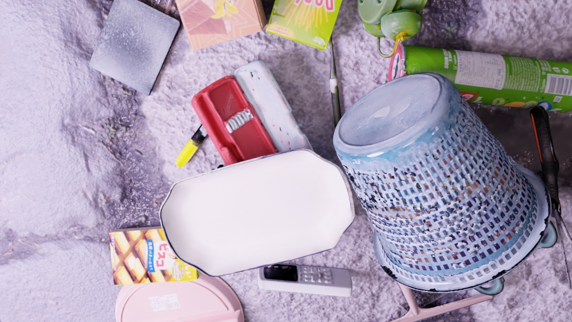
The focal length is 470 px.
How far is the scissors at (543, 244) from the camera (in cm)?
72.7
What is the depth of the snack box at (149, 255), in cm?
75.7
